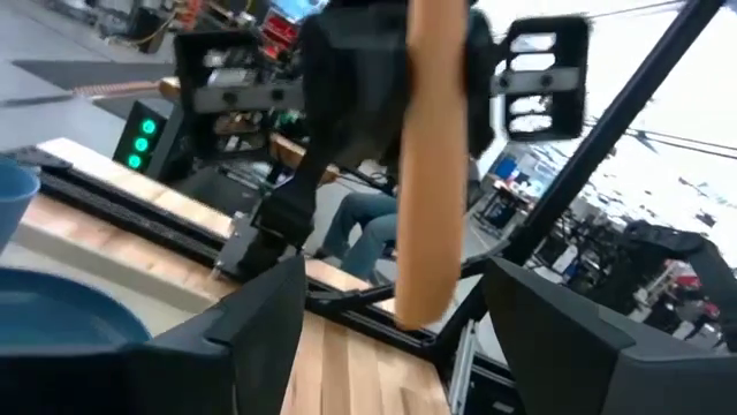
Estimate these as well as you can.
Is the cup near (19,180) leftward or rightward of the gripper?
left

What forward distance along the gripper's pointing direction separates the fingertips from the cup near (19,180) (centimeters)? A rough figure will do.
25 centimeters

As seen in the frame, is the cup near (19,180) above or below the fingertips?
above

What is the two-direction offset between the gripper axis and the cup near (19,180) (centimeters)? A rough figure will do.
left 36 centimeters / down 4 centimeters

